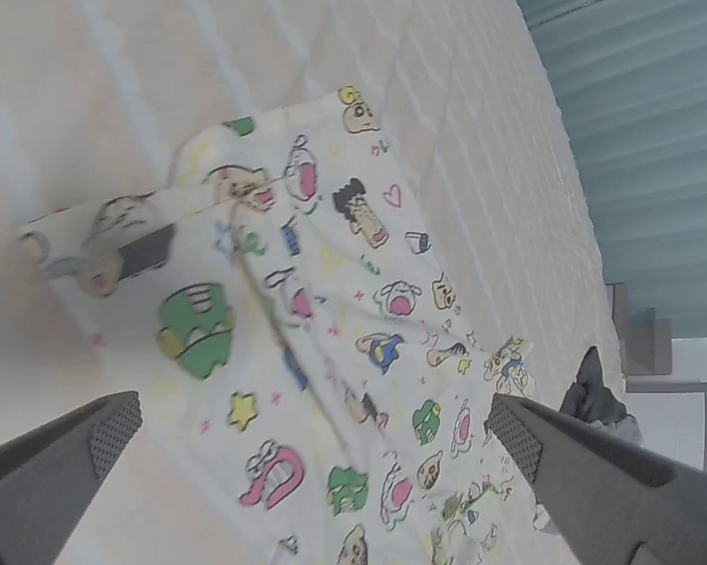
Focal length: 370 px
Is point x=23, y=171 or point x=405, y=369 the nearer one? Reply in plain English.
I'd say point x=23, y=171.
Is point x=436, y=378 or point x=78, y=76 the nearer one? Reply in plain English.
I'd say point x=78, y=76.
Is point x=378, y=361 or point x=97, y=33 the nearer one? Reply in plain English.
I'd say point x=97, y=33.
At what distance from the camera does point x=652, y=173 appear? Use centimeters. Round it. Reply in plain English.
Somewhere near 122 centimetres.
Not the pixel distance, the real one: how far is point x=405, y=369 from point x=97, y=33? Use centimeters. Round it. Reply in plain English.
Approximately 35 centimetres.
